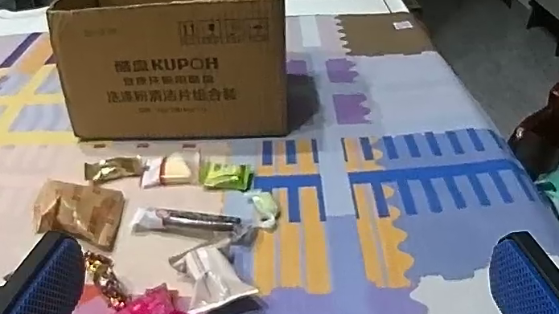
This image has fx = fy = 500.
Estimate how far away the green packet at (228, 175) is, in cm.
48.0
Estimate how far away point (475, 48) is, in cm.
232.5
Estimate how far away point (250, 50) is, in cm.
45.4
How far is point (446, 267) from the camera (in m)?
0.350
